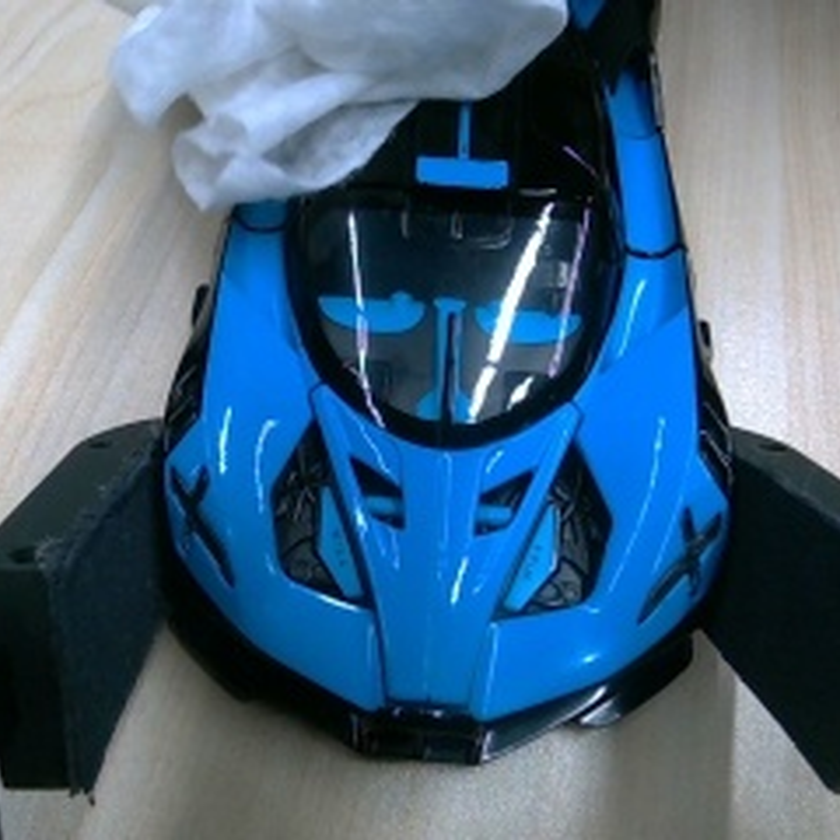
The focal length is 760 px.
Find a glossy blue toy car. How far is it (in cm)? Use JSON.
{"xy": [446, 425], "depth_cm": 8.0}
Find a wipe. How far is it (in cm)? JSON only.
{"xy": [302, 75], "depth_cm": 7.9}
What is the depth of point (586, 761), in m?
0.093
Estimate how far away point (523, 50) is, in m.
0.076
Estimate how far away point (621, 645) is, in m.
0.073
